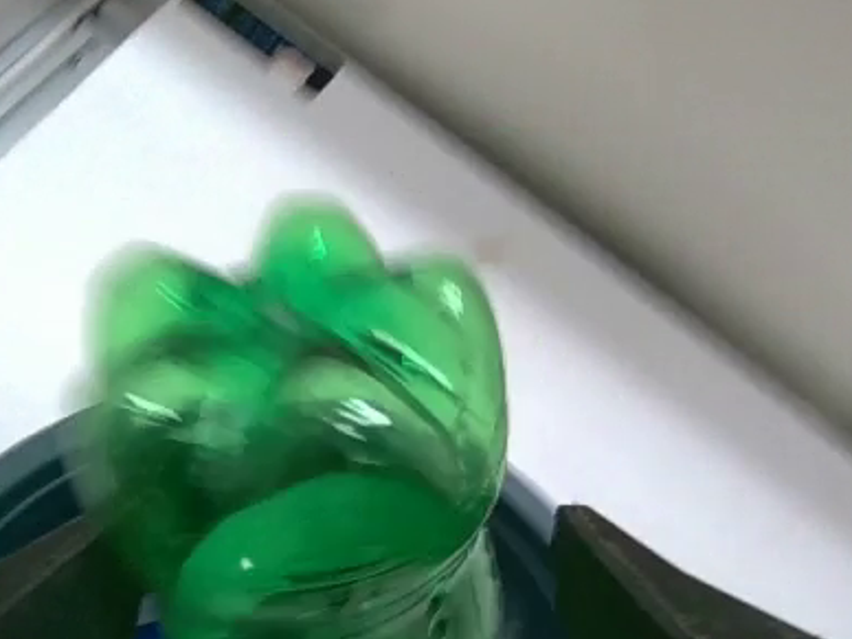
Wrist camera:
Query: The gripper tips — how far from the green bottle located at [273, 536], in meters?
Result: Approximately 0.023 m.
